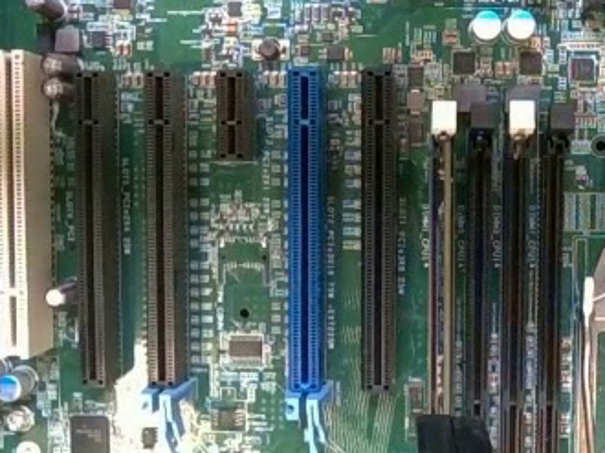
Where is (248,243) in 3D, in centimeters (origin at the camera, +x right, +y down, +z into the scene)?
(-1.5, 0.5, 21.5)

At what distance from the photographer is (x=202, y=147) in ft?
0.708

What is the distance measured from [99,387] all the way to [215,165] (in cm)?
7.5

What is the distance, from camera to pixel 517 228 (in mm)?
199

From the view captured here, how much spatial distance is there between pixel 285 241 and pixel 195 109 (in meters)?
0.046

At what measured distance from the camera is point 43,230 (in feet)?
0.716

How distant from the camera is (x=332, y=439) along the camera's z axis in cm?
21.4

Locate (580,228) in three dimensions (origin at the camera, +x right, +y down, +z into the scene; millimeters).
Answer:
(79, 1, 197)

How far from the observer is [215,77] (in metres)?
0.208

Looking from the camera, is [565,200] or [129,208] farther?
[129,208]

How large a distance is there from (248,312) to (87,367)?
0.048 metres

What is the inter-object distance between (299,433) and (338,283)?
46 millimetres

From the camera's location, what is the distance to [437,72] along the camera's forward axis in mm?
202

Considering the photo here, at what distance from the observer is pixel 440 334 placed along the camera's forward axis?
0.205m

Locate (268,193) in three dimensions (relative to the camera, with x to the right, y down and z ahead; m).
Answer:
(-0.009, -0.010, 0.213)

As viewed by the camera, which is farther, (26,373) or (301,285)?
(26,373)

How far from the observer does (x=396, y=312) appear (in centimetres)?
20.8

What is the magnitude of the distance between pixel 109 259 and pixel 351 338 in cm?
7.4

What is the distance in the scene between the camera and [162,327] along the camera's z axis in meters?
0.216

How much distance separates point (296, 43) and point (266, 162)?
35mm

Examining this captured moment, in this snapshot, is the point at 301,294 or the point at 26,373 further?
the point at 26,373
